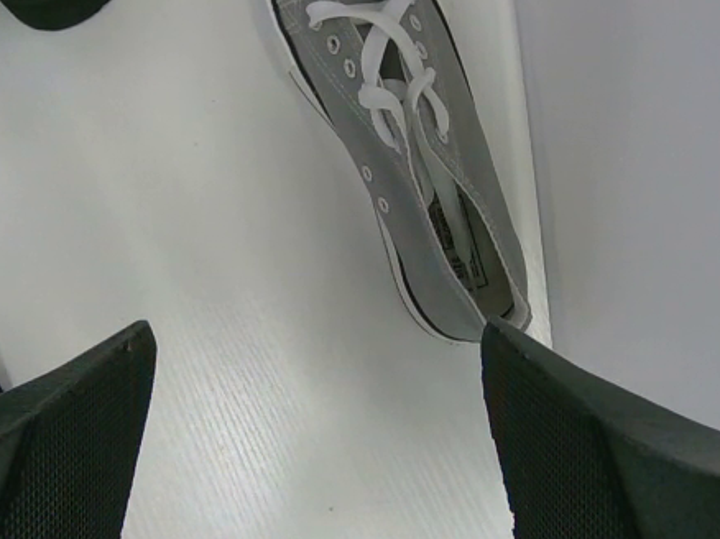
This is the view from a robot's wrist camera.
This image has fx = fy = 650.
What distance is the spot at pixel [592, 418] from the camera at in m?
0.09 meters

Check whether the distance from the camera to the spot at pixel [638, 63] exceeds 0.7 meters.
No

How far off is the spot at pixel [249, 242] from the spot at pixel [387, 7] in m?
0.14 meters

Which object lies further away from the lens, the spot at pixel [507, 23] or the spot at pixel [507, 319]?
The spot at pixel [507, 23]

